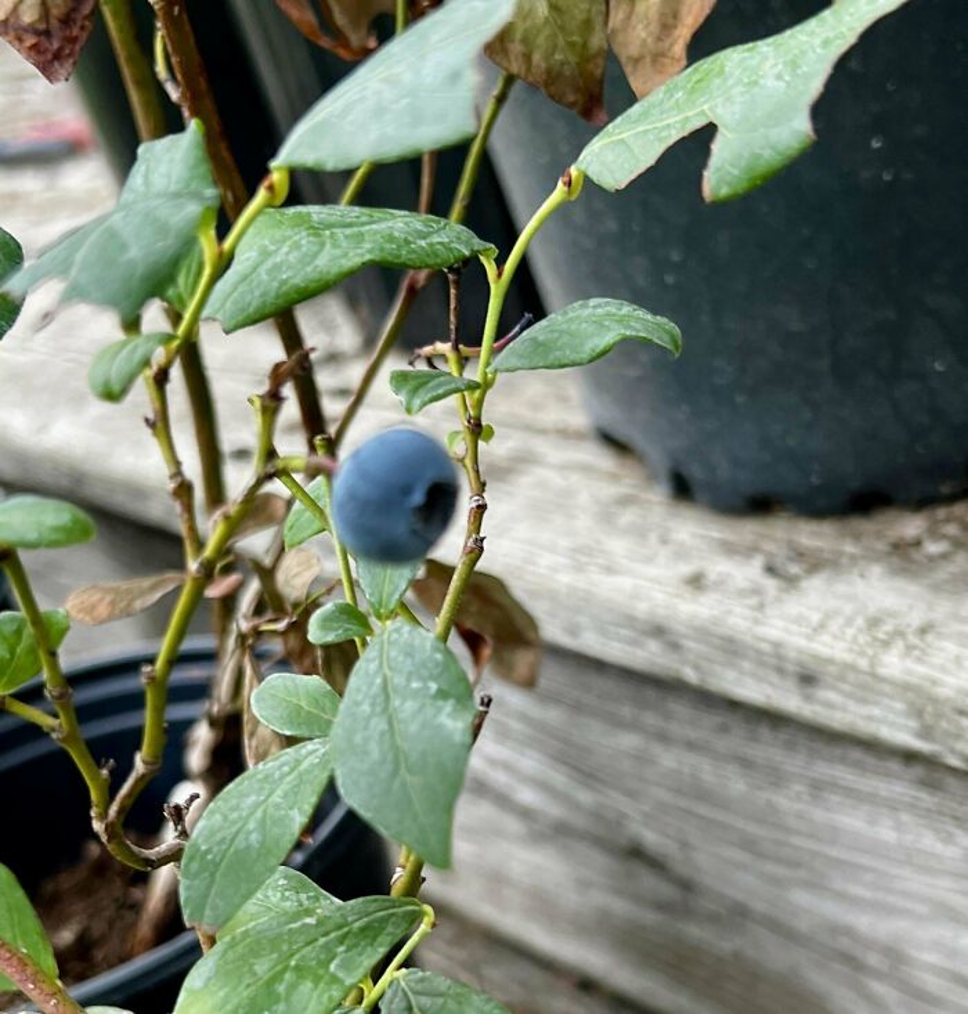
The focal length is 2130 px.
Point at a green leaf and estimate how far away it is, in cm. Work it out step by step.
Location: (327, 255)
Opposite edges: (216, 285), (468, 230)
Apparent size = √((468 − 216)² + (285 − 230)²) = 258 px
Actual size ≈ 2.4 cm
Depth = focal length × actual size ÷ apparent size = 2130 × 2.4 ÷ 258 = 19.8 cm
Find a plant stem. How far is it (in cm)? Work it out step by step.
Location: (177, 637)
Opposite edges: (111, 840), (268, 400)
Apparent size = √((268 − 111)² + (840 − 400)²) = 467 px
Actual size ≈ 5.8 cm
Depth = focal length × actual size ÷ apparent size = 2130 × 5.8 ÷ 467 = 26.5 cm
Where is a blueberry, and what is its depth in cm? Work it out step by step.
Location: (394, 497)
Opposite edges: (360, 556), (427, 436)
Apparent size = √((427 − 360)² + (556 − 436)²) = 137 px
Actual size ≈ 1.2 cm
Depth = focal length × actual size ÷ apparent size = 2130 × 1.2 ÷ 137 = 18.7 cm
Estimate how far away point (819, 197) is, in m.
0.309
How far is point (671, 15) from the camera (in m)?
0.261
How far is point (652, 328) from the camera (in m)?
0.218
